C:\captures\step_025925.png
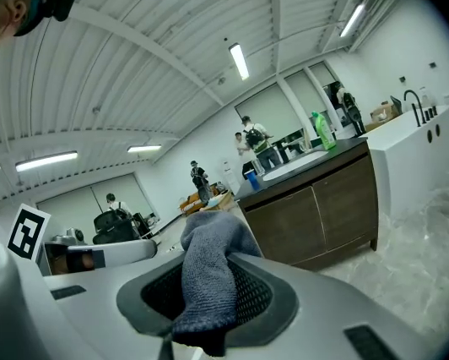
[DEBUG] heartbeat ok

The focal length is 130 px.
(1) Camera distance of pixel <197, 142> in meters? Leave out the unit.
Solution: 4.38
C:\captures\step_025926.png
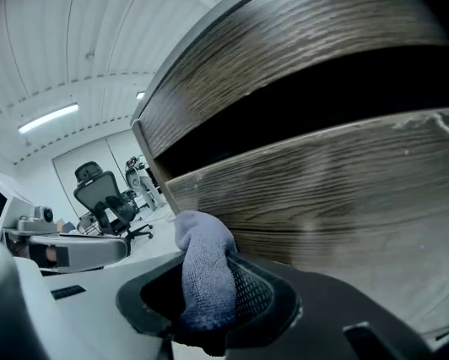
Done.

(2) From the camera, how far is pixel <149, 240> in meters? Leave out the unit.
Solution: 1.35
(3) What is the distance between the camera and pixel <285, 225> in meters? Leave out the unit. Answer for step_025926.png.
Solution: 0.08
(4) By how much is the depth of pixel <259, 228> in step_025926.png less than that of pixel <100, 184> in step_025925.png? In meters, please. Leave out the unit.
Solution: 2.83
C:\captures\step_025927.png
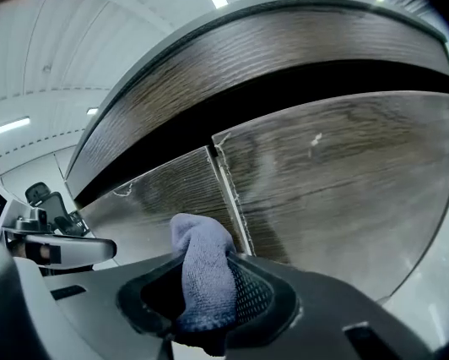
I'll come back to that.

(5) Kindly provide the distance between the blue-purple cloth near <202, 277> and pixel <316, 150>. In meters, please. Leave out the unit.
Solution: 0.12
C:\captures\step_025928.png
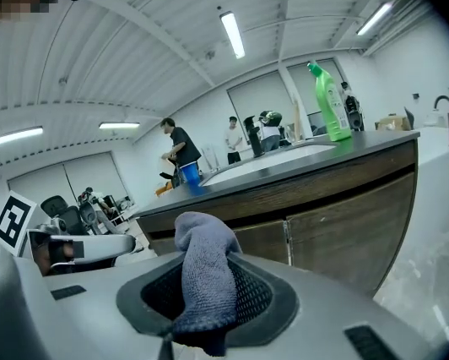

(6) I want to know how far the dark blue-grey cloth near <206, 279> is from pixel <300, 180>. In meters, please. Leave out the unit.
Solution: 0.21
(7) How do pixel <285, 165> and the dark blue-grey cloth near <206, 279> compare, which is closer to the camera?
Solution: dark blue-grey cloth near <206, 279>
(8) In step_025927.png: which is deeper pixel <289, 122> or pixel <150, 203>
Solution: pixel <150, 203>
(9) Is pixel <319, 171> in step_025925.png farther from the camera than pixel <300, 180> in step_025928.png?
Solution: yes
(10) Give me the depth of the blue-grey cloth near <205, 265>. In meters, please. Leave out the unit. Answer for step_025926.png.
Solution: 0.07
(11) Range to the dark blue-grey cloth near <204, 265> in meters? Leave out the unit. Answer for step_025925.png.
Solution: 0.07
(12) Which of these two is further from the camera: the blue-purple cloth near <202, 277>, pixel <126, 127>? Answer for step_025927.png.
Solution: pixel <126, 127>
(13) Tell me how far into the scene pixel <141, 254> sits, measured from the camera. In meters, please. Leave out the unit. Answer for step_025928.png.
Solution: 1.38
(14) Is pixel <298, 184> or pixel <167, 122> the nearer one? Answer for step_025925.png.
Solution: pixel <298, 184>
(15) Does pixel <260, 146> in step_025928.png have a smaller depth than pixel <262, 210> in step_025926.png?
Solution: no
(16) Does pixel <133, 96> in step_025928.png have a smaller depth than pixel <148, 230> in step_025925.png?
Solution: yes
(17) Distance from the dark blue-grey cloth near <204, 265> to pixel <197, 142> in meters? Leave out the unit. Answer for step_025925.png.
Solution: 4.63
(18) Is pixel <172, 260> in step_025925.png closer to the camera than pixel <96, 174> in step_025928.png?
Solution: yes
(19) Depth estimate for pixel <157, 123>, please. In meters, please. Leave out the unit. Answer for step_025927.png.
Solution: 0.09
